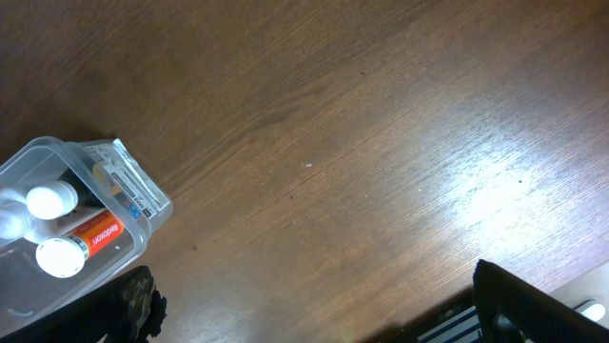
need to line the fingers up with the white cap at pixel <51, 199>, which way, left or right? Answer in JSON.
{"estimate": "left"}
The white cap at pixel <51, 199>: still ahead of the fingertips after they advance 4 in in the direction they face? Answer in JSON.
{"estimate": true}
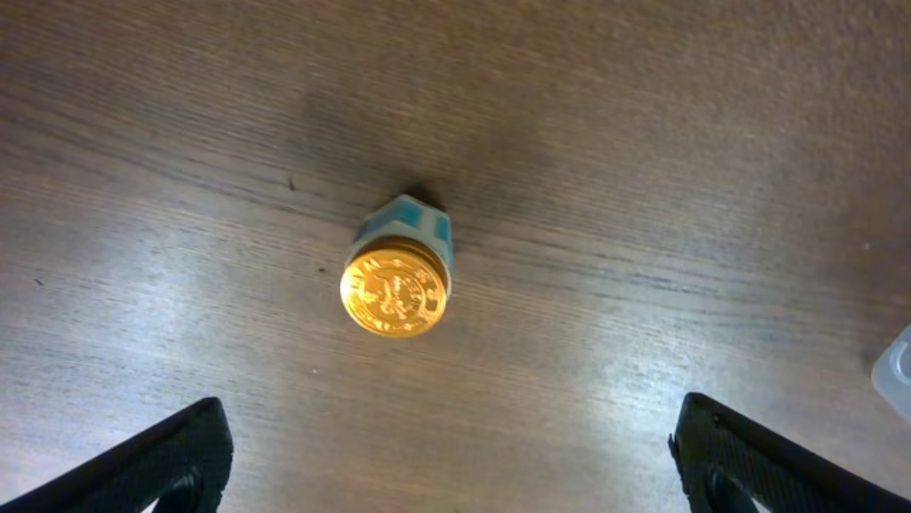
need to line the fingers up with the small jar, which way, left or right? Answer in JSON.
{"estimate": "left"}
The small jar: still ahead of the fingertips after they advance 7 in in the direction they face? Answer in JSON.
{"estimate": false}
